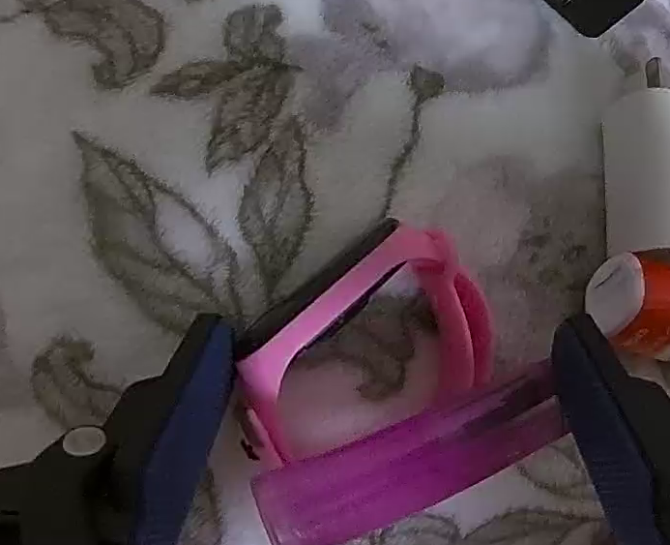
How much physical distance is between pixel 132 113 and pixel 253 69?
3.1 cm

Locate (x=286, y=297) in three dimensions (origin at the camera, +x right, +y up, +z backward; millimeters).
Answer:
(-11, -6, -133)

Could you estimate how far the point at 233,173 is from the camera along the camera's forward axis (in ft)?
0.44

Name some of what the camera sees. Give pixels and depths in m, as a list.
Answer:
- pink watch [363,359]: 0.135 m
- purple tube [412,474]: 0.109 m

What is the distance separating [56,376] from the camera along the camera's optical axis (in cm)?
12.3

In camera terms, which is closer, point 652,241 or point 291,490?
point 291,490

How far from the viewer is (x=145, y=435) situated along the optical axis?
84mm

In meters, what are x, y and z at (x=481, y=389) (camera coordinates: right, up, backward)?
(0.029, -0.024, -0.116)

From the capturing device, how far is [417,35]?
0.14m

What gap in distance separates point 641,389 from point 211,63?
4.55 inches

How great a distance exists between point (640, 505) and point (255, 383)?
7.2 cm

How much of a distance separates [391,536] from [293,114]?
103 mm

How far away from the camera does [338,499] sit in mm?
105

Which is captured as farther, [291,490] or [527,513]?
[527,513]

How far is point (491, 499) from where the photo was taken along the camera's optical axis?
13.8 cm

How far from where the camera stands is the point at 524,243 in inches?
5.66

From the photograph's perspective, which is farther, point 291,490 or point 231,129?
point 231,129

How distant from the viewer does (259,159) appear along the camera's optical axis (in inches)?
5.29
